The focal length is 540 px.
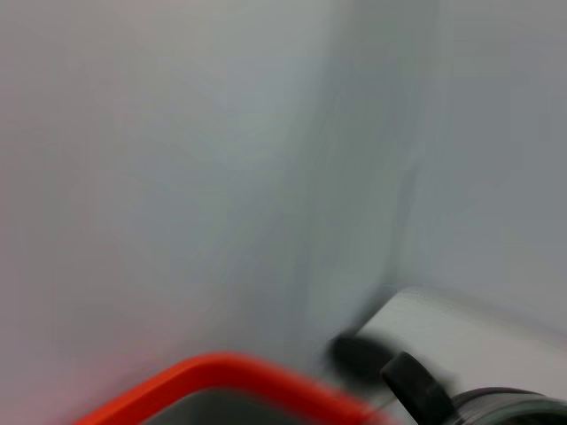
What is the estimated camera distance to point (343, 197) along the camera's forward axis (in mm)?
665

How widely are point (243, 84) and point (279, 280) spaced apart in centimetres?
23.0

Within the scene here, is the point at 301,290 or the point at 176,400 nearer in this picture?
the point at 176,400

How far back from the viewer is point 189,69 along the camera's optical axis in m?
0.340

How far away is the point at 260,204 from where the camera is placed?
0.476 meters

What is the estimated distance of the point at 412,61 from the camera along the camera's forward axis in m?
0.762

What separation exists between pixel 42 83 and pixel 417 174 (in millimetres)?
663

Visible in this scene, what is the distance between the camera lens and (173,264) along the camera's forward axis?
38.4 cm

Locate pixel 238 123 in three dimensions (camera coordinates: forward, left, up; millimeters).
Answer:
(408, 30, 70)

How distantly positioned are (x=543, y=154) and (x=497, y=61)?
14.1 centimetres

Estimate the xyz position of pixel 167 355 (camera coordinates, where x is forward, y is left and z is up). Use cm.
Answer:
(40.9, 8.3, -10.5)

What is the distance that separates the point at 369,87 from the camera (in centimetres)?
63.9

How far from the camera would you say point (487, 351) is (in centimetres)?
81.8

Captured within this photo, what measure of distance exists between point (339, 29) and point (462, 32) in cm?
31.8

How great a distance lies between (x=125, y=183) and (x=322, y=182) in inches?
12.14

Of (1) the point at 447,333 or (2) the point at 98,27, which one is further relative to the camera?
(1) the point at 447,333

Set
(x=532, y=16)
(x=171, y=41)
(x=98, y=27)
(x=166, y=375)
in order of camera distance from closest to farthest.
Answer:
(x=98, y=27) → (x=171, y=41) → (x=166, y=375) → (x=532, y=16)

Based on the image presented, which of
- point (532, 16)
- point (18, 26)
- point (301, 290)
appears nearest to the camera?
point (18, 26)

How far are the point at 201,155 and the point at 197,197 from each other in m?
0.030

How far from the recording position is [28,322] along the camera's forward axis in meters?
0.286

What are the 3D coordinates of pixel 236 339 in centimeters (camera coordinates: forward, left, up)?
(50.2, 3.8, -11.5)

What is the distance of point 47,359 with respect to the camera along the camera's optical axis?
12.02 inches

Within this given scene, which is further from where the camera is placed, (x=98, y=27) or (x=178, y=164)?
(x=178, y=164)
